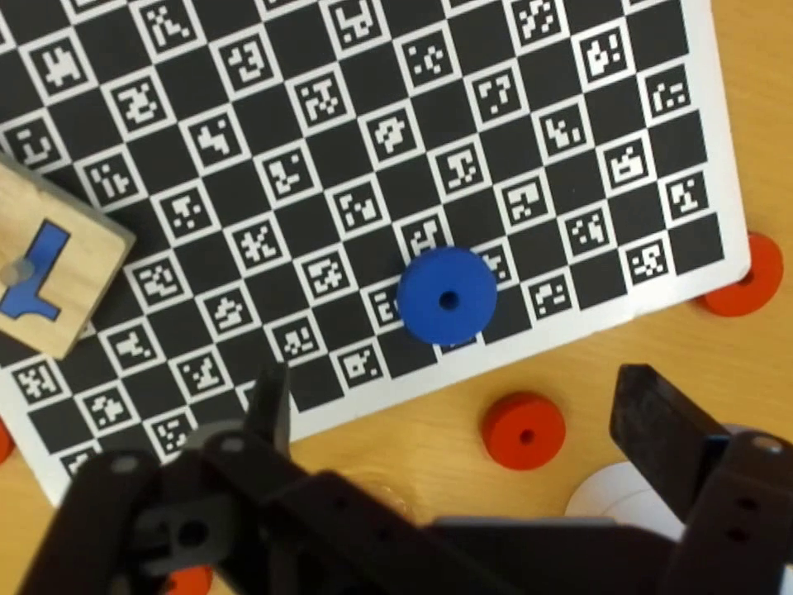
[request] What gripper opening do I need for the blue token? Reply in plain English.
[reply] My estimate is 38 mm.
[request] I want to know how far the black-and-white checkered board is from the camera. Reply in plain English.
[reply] Estimated at 217 mm.
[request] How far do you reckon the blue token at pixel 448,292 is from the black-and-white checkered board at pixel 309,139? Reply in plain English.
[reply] Approximately 77 mm.
